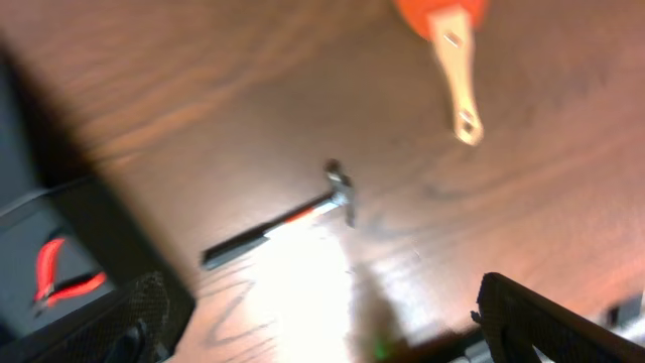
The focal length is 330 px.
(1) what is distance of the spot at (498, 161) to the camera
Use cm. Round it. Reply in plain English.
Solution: The depth is 36 centimeters.
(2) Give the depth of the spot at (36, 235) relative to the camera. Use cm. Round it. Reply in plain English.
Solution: About 35 centimeters.
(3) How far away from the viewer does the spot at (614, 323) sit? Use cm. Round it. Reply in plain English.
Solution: 42 centimeters.
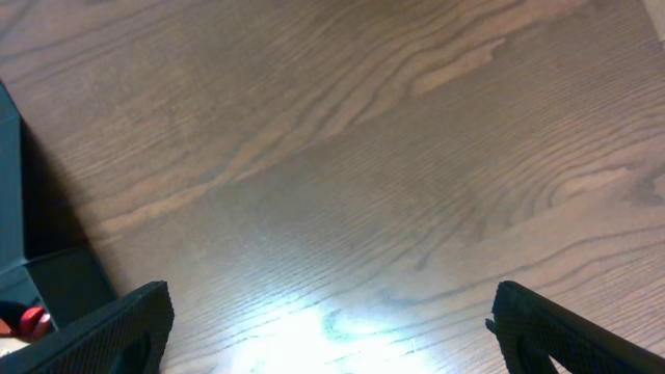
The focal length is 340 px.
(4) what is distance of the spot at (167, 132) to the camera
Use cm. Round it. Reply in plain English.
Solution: The depth is 38 centimeters.
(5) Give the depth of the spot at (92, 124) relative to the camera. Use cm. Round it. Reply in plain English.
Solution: About 38 centimeters.
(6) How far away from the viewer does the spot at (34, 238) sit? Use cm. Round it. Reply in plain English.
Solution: 38 centimeters.
